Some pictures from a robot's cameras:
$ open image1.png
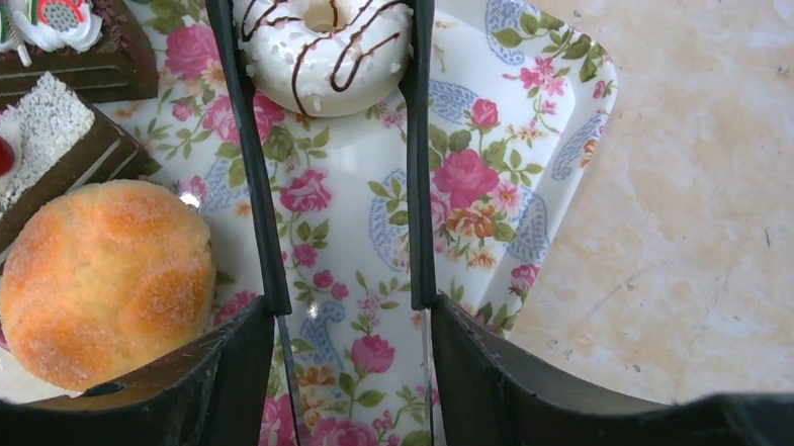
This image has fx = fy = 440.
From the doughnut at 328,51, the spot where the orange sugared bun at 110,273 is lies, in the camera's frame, 0.061m left, 0.073m down and 0.019m back.
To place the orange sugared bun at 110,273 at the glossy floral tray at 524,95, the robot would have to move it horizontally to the right in the image.
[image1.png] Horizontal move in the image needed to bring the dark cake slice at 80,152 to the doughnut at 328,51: right.
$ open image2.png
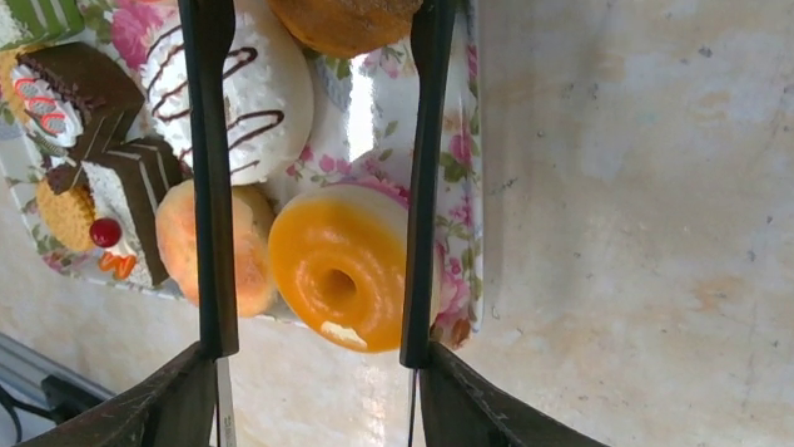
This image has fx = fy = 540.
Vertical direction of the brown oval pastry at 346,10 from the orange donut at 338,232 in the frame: up
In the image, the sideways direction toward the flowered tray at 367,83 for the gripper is right.
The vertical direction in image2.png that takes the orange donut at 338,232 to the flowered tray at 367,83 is up.
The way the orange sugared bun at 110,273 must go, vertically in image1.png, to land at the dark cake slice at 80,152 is up.
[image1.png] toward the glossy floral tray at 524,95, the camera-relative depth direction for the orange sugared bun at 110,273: farther
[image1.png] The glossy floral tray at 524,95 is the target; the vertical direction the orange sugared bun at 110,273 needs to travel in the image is up.
